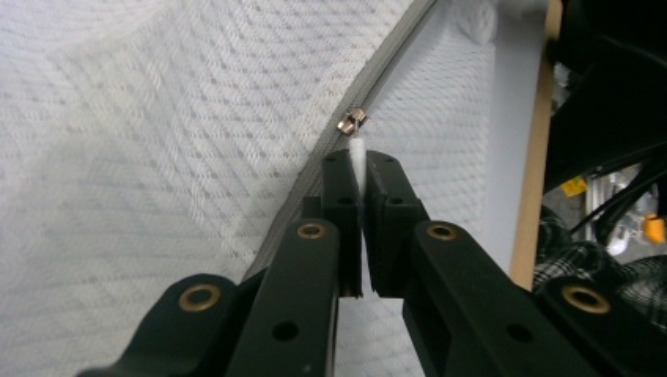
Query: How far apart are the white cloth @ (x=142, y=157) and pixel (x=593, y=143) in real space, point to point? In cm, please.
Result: 39.6 centimeters
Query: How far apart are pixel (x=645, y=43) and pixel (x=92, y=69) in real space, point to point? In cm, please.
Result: 33.9 centimeters
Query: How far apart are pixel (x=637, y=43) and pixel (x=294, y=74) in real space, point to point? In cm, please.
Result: 25.0 centimeters
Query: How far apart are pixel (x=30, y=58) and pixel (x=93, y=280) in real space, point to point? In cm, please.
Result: 9.1 centimeters
